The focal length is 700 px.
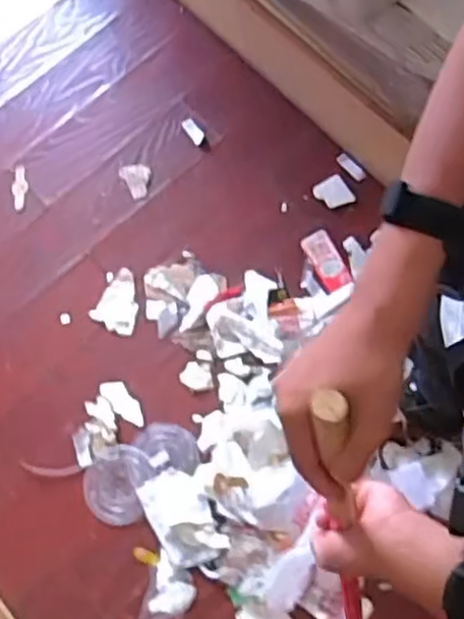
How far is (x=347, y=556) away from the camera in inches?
21.47

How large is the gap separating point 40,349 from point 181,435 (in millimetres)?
344

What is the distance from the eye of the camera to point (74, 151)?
1.59m

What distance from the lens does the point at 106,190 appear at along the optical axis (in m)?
1.54

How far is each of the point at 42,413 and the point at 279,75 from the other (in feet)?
2.85

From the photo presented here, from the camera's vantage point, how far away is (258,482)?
1254mm

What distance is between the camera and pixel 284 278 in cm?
143.4

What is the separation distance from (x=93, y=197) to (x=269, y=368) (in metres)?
0.55

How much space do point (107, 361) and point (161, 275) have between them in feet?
0.67

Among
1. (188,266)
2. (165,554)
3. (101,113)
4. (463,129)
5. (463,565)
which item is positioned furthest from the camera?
(101,113)

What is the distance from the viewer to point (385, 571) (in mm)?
524

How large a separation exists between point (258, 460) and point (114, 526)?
0.947 ft

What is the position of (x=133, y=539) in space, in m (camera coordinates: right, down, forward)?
(-0.173, 0.413, 1.312)

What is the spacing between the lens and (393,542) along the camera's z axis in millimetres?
529

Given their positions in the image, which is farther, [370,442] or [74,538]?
[74,538]

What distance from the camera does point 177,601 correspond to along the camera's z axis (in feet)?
4.17

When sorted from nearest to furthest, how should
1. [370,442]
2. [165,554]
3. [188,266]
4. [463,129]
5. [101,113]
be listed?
[463,129] → [370,442] → [165,554] → [188,266] → [101,113]

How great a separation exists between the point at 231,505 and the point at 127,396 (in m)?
0.29

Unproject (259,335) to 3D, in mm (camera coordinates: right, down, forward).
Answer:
(56, 49, 1364)

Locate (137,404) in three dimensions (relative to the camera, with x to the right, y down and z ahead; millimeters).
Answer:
(-179, 183, 1393)

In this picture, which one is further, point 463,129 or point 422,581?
point 422,581

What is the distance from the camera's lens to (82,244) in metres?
1.51

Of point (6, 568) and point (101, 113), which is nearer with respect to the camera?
point (6, 568)
